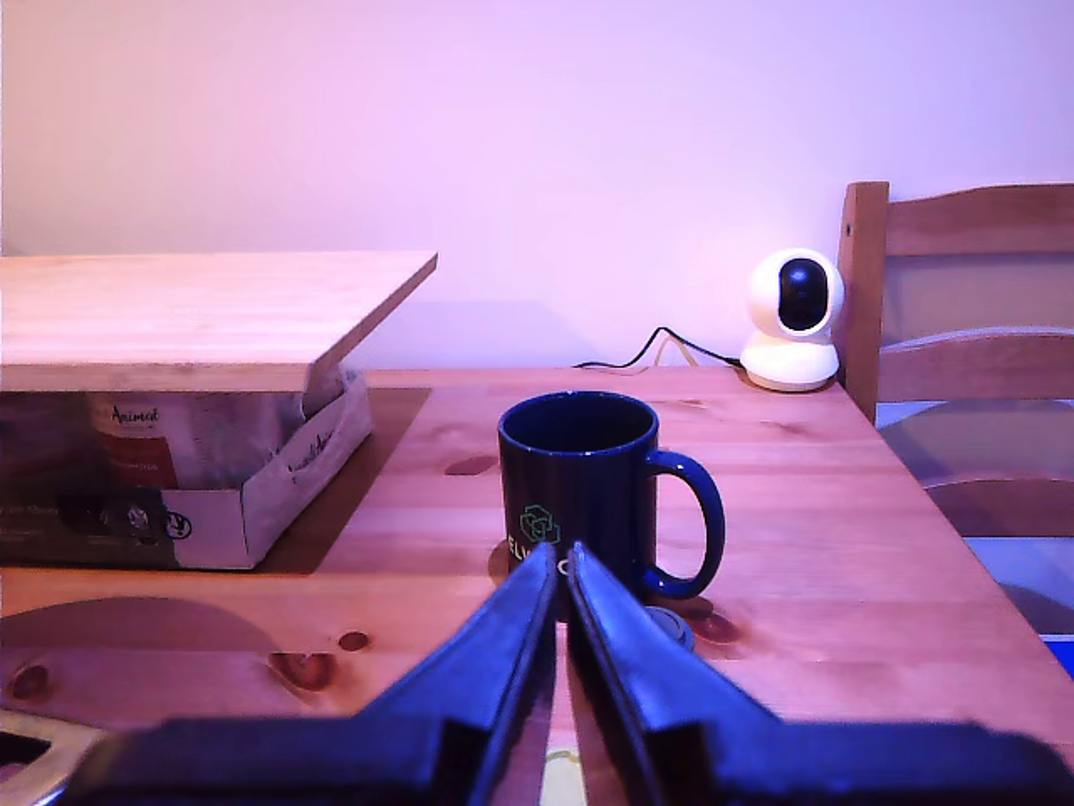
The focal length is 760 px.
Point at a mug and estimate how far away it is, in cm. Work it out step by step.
Position in the image: (583, 460)
Edge pixels: (504, 495), (719, 495)
Apparent size = 719 - 504 = 215 px
Physical size ≈ 10.8 cm
Depth = focal length × physical size / apparent size = 760 × 10.8 / 215 = 38.2 cm
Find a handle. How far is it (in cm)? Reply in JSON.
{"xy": [673, 462], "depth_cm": 37.4}
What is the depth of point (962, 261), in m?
0.679
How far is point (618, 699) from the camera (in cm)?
8.4
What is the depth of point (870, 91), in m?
0.640
